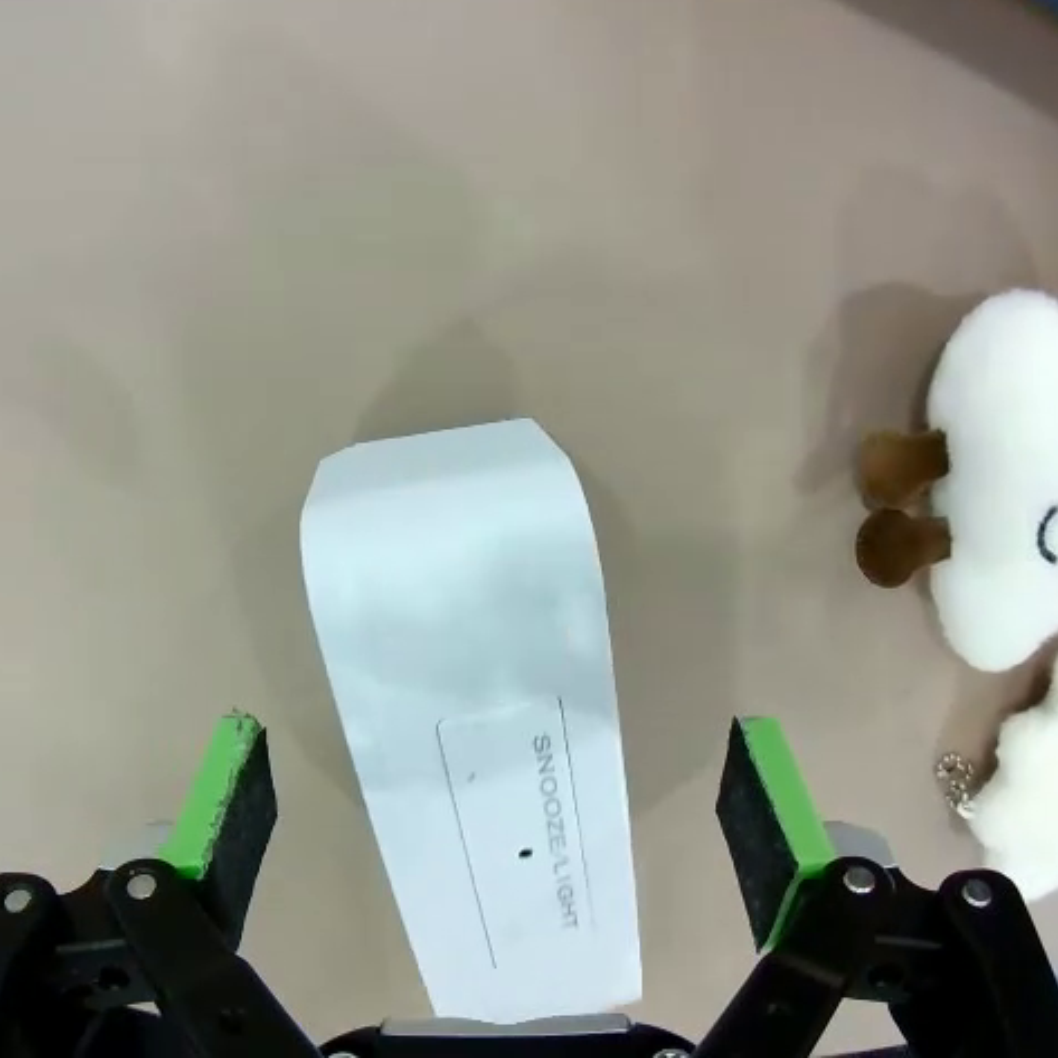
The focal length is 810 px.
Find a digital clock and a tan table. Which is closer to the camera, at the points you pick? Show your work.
Digital clock: at (452, 591), depth: about 12.9 cm
Tan table: at (63, 320), depth: about 17.5 cm
Depths: 12.9 < 17.5
Closer: digital clock
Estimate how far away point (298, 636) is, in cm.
20.4
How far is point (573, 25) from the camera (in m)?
0.159
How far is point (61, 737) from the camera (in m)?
0.211
